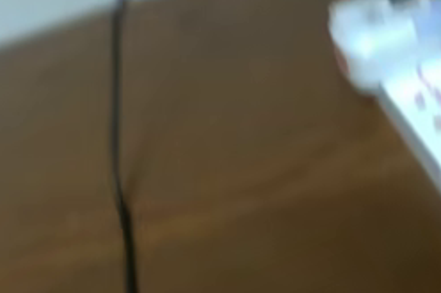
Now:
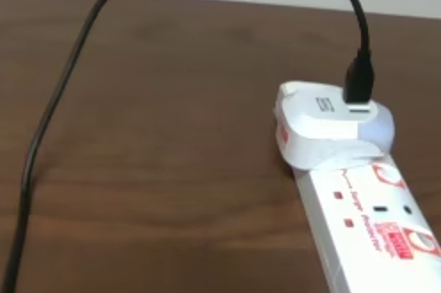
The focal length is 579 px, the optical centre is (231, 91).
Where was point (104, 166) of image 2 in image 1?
[186, 158]
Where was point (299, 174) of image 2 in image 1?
[377, 95]
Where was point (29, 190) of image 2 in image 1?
[125, 206]
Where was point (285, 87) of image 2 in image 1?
[333, 14]
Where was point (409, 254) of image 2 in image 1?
out of view
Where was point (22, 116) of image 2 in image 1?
[99, 141]
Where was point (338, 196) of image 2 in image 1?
[420, 101]
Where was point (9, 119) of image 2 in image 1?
[90, 149]
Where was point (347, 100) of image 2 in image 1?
[392, 1]
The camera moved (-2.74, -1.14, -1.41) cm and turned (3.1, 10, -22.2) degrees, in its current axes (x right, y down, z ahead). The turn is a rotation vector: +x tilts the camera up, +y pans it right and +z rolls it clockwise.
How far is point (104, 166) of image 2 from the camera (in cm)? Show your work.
Same point in image 1: (186, 158)
Lens distortion: small
Without the rotation = (186, 158) rotated by (-3.1, -10, 22.2) degrees = (54, 149)
Shift in x = 54 - 104 = -50 px
Pixels from centre = 54 - 231 = -177 px
Depth = (focal length * move right - pixels from centre * move ahead) / shift = (579 * (-2.74) - (-177) * (-1.41)) / (-50) = (-1586.46 - 249.57) / (-50) = -1836.03 / (-50) = 36.7 cm
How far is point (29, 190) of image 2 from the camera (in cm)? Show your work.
Same point in image 1: (125, 206)
Lens distortion: small
Without the rotation = (125, 206) rotated by (-3.1, -10, 22.2) degrees = (-28, 173)
Shift in x = -28 - 29 = -57 px
Pixels from centre = -28 - 231 = -259 px
Depth = (focal length * move right - pixels from centre * move ahead) / shift = (579 * (-2.74) - (-259) * (-1.41)) / (-57) = (-1586.46 - 365.19) / (-57) = -1951.65 / (-57) = 34.2 cm
